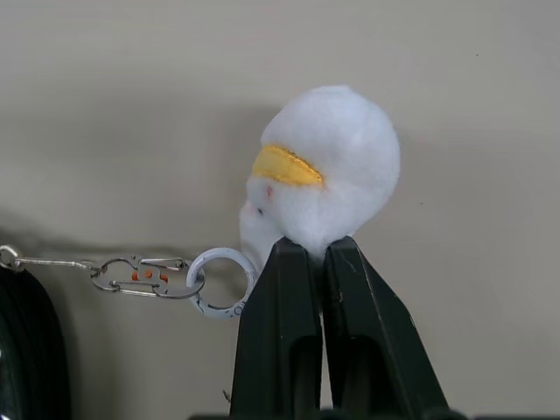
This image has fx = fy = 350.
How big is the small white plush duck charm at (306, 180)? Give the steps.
True size ≈ 5.4 cm
Opposite edges: (241, 239), (383, 113)
Size in the image = √((383 − 241)² + (239 − 113)²) = 190 px
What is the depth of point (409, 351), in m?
0.062
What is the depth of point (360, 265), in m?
0.075
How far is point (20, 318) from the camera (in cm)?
10.4
